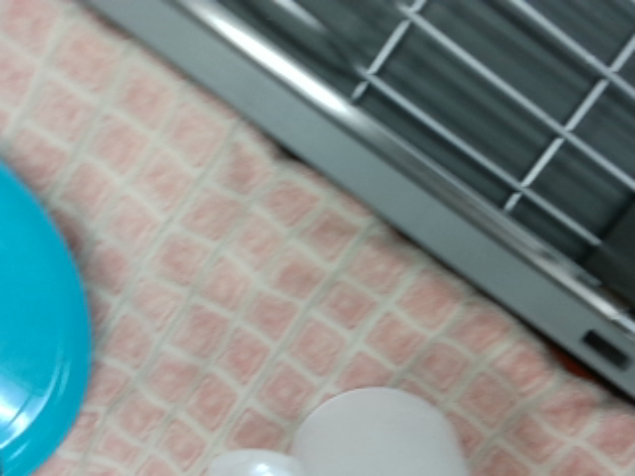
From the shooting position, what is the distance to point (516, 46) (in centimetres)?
27.5

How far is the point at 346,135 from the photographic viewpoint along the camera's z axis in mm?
198

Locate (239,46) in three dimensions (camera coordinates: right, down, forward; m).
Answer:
(-0.028, -0.060, 0.193)

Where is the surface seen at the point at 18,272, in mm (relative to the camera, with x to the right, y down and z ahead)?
(-116, 14, 230)

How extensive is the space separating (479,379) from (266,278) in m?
0.09

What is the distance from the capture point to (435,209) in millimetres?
203

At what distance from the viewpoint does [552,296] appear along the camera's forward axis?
0.21 metres

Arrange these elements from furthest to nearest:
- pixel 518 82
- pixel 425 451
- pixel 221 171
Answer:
1. pixel 518 82
2. pixel 221 171
3. pixel 425 451

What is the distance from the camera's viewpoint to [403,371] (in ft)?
0.79

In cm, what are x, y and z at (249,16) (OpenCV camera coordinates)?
(-3.5, -9.9, 27.5)

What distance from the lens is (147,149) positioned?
22.2 cm

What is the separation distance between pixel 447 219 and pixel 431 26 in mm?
98

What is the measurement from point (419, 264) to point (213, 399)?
3.90 inches

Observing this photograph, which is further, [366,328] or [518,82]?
[518,82]

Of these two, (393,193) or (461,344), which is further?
(461,344)

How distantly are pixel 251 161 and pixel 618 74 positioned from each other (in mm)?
171

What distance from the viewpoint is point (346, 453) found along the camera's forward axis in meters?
0.20

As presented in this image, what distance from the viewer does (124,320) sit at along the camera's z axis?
242mm

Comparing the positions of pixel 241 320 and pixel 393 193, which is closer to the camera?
pixel 393 193

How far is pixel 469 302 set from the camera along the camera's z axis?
22.7 centimetres

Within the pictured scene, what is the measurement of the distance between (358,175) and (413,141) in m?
0.09

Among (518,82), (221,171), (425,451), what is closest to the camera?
(425,451)

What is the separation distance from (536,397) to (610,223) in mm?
98
